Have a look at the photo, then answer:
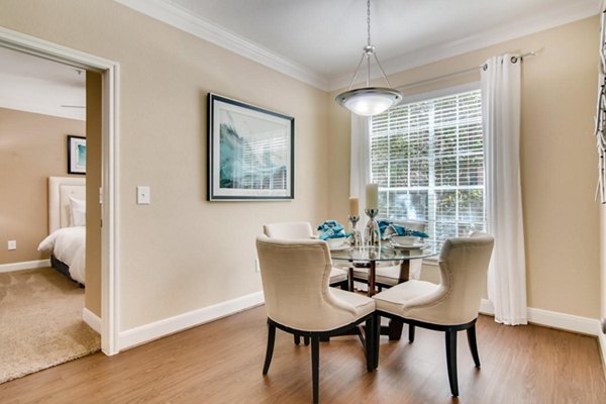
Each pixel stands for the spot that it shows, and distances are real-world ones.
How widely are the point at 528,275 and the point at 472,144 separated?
49.0 inches

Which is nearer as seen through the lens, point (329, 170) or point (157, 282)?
point (157, 282)

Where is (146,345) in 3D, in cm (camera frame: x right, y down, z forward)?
(-114, 105, 237)

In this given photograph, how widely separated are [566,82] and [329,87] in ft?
7.85

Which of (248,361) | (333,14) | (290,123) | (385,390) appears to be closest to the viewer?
(385,390)

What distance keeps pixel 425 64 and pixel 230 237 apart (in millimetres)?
2614

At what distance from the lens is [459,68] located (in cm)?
311

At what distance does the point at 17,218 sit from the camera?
470cm

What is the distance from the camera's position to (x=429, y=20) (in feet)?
8.84

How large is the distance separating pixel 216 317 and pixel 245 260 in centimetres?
59

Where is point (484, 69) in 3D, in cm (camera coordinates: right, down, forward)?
(161, -118, 289)

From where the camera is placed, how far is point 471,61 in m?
3.04

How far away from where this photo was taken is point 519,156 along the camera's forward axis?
273 centimetres

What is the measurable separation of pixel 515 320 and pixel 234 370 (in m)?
2.29

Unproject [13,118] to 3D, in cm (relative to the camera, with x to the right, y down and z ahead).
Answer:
(-411, -118, 462)

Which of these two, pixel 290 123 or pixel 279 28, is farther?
pixel 290 123

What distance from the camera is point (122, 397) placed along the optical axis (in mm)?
1757

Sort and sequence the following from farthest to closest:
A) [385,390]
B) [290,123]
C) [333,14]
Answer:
[290,123], [333,14], [385,390]

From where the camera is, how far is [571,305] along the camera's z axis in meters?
2.56

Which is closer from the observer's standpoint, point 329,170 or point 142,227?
point 142,227

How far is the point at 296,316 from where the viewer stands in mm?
1740

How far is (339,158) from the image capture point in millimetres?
4066

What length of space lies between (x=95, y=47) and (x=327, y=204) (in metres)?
2.83
